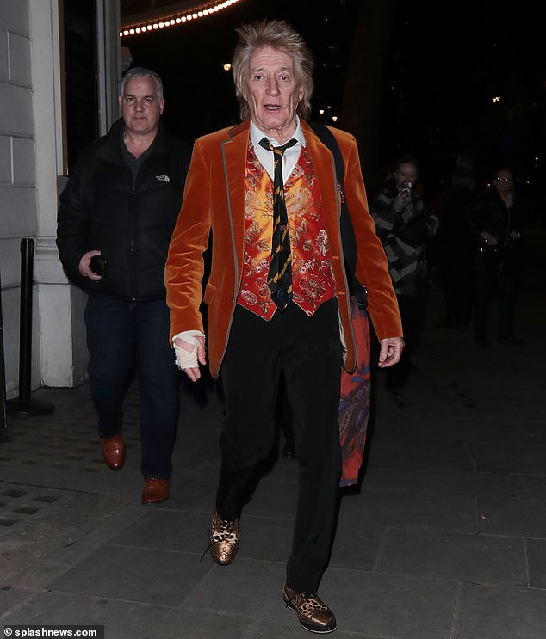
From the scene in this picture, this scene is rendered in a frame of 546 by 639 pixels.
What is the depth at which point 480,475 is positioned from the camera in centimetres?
538

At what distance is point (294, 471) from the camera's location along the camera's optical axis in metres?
5.43

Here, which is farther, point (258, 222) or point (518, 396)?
point (518, 396)

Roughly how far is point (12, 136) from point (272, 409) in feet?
14.3

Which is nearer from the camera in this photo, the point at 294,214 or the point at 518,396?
the point at 294,214

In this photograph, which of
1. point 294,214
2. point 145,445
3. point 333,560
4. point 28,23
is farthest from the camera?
point 28,23

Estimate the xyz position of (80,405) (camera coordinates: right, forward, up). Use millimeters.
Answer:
(-1448, 7012, -648)

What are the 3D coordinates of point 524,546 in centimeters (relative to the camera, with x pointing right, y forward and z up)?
(113, 421, -103)

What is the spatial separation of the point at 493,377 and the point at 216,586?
203 inches

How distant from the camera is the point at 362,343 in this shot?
11.9ft

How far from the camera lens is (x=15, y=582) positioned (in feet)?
12.5

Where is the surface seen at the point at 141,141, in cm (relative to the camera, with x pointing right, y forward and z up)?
(-70, 493, 94)

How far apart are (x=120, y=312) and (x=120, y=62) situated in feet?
15.0

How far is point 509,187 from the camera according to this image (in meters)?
9.97

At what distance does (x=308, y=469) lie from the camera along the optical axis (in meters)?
3.42

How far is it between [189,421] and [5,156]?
2.43 m

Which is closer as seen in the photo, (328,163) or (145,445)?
(328,163)

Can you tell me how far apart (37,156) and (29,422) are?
222cm

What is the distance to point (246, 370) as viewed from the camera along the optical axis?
3.47m

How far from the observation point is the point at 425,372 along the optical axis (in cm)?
862

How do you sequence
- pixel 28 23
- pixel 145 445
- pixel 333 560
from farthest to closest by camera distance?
pixel 28 23 > pixel 145 445 > pixel 333 560

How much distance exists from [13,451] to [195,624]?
2720 mm

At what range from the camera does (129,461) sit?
5.60m
